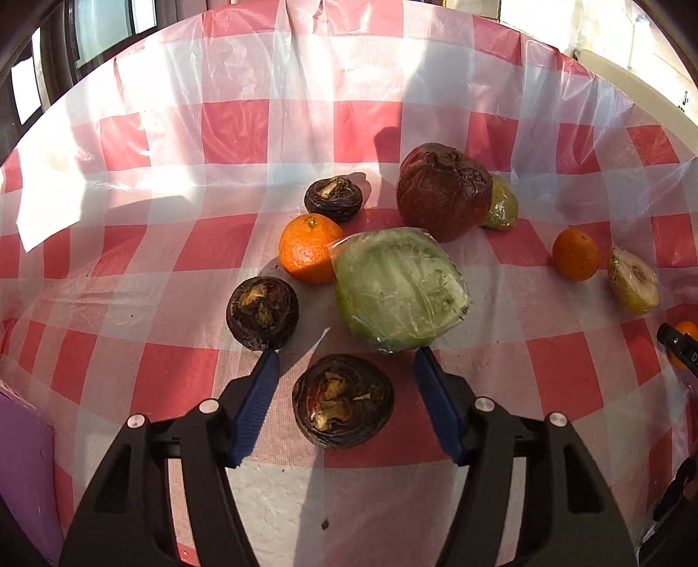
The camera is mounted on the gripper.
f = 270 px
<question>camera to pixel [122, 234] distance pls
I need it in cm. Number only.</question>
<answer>18.4</answer>
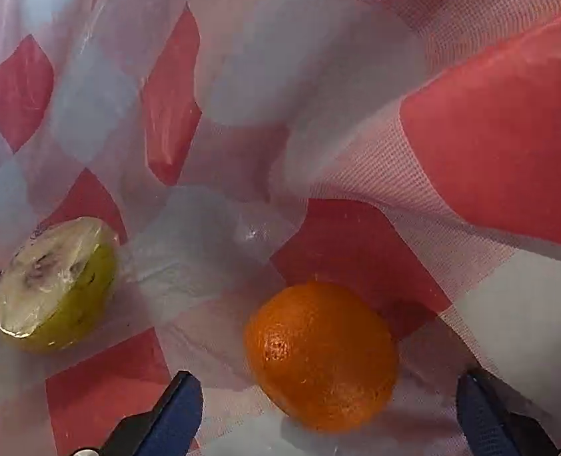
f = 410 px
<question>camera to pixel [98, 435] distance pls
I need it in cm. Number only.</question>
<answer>12.8</answer>
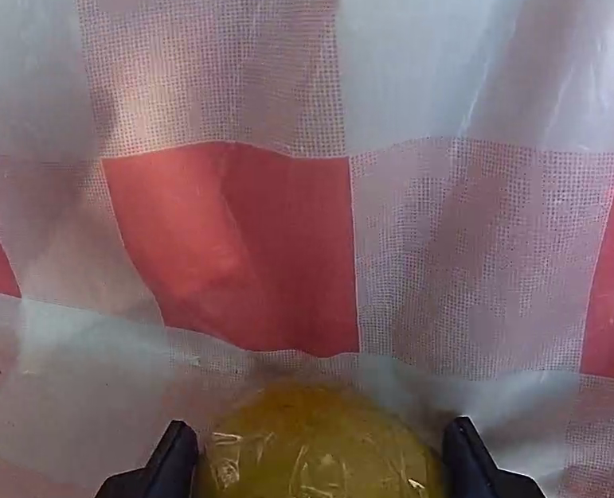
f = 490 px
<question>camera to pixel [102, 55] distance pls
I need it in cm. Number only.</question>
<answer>9.7</answer>
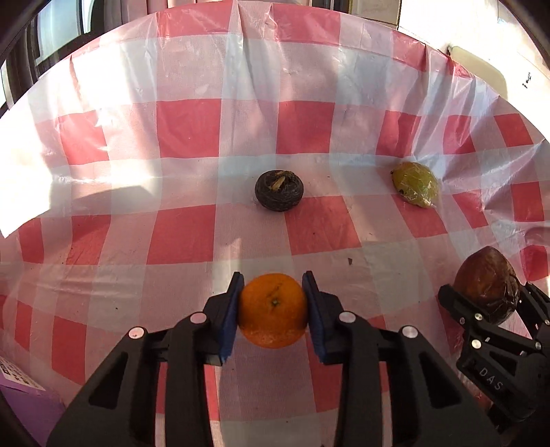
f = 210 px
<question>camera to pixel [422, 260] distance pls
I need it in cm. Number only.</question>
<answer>15.1</answer>
